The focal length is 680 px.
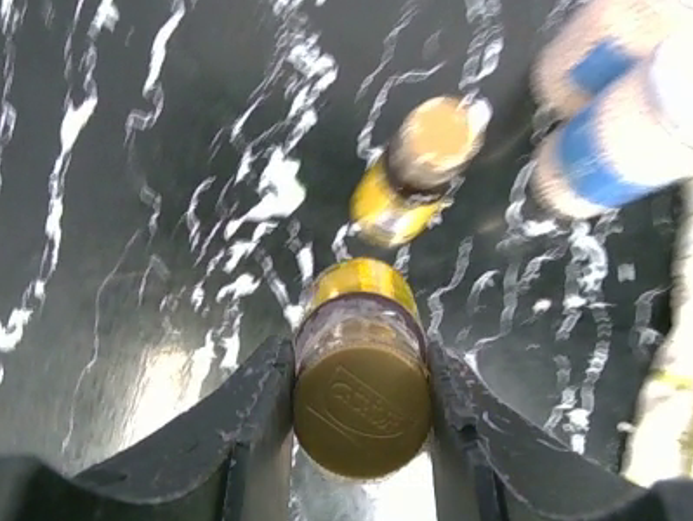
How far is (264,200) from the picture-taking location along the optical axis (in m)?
0.405

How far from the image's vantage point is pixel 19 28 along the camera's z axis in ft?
1.337

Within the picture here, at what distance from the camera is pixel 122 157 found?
0.402 meters

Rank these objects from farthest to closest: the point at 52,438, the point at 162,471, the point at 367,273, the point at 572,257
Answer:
the point at 572,257
the point at 52,438
the point at 367,273
the point at 162,471

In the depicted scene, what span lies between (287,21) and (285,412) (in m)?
0.348

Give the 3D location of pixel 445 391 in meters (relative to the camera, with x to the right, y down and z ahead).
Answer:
(0.017, 0.023, 0.118)

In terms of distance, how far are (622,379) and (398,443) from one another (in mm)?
320

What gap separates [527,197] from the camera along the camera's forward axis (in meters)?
0.418

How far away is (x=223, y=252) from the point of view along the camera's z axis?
39.9 centimetres

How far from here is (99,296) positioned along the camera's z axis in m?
0.390

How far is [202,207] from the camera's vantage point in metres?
0.402

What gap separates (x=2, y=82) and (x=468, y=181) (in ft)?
0.922

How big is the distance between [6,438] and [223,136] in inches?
8.20

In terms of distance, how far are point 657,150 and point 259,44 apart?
0.792 ft

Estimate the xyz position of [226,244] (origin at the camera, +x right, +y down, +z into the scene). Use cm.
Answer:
(-7.0, -0.9, 40.0)

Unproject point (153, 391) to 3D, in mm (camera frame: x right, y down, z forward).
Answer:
(-108, 74, 386)

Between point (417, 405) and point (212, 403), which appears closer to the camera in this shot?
point (212, 403)

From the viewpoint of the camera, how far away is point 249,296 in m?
0.397

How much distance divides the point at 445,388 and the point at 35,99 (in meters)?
0.365

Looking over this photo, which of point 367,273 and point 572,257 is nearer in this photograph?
point 367,273

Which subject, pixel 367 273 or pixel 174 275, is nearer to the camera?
pixel 367 273

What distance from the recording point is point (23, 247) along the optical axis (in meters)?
0.391

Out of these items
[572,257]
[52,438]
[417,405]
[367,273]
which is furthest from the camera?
[572,257]
